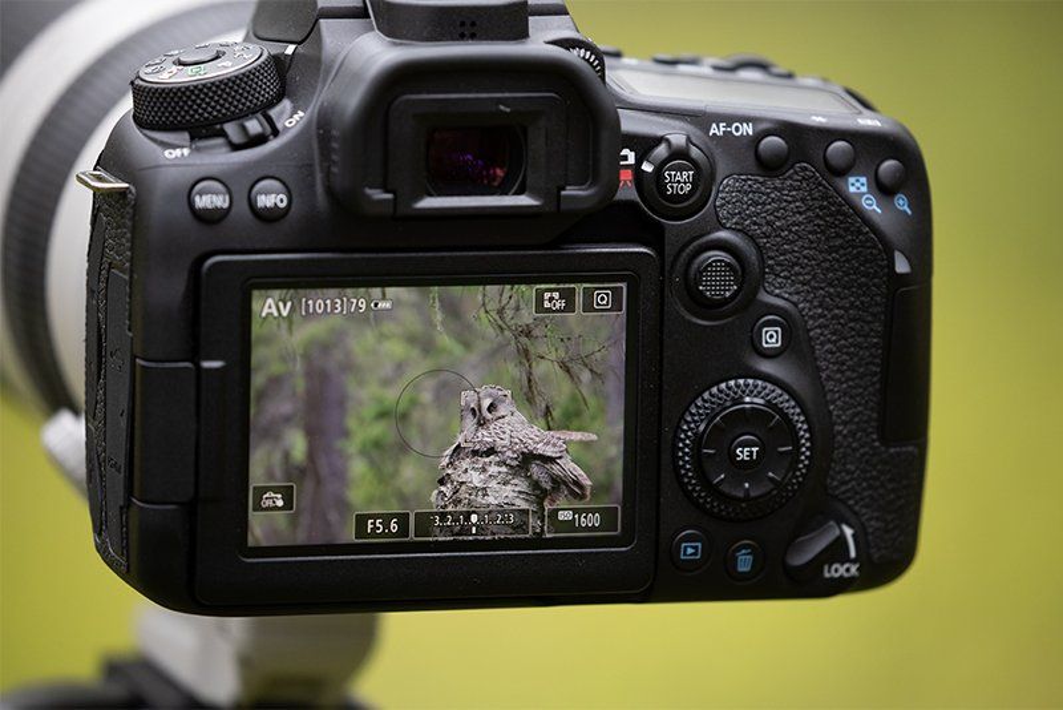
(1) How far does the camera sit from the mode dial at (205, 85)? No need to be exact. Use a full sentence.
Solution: Looking through the camera, the mode dial at (205, 85) is about 18 in away.
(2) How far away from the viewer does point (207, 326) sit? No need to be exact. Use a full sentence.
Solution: From where the picture was taken, point (207, 326) is about 18 in away.
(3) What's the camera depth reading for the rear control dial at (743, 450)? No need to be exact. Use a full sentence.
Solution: Measured from the camera, the rear control dial at (743, 450) is 19 in away.
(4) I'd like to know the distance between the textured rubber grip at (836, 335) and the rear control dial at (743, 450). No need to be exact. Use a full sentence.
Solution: The actual distance between the textured rubber grip at (836, 335) and the rear control dial at (743, 450) is close to 1 in.
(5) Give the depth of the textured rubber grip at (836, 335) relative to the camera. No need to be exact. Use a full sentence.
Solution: The distance from the camera to the textured rubber grip at (836, 335) is 20 in.
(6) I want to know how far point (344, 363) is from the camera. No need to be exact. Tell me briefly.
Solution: The range from the camera to point (344, 363) is 19 in.
